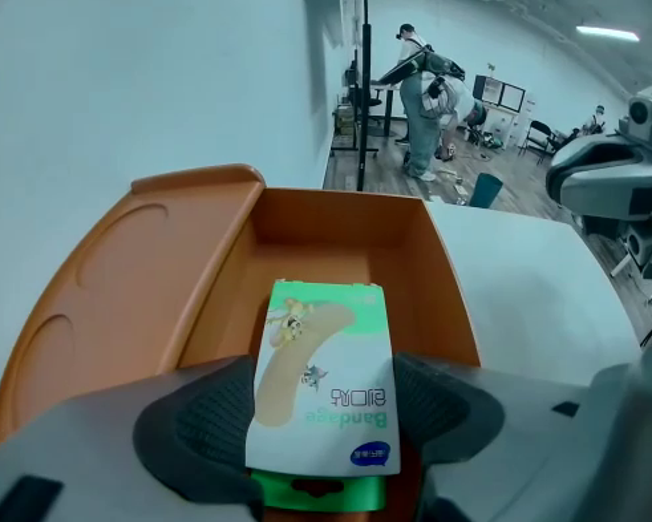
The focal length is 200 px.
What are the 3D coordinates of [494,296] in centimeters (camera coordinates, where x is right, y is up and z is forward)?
(17.5, -3.7, 17.1)

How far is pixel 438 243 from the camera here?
0.131 meters

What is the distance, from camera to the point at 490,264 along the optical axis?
0.197 m

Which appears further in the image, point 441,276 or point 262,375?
point 441,276

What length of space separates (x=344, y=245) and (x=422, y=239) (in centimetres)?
7.1

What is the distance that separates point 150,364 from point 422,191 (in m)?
2.266

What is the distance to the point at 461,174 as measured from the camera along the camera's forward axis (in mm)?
2219

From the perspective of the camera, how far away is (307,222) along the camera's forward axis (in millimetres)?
174

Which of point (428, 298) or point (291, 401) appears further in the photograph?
point (428, 298)

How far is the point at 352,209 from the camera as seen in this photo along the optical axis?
0.537ft

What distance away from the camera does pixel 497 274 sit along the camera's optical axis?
0.189m

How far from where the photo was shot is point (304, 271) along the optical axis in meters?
0.172

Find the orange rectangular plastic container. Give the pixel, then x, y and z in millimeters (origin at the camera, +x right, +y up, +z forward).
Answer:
[343, 217], at (15, 38, 169)

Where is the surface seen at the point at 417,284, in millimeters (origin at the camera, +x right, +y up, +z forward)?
(75, -20, 155)

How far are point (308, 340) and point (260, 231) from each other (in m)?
0.118

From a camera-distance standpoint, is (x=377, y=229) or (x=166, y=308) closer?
(x=166, y=308)

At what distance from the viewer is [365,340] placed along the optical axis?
0.102m

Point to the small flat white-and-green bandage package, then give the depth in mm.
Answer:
(324, 353), 99 mm

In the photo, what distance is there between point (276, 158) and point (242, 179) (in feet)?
1.699
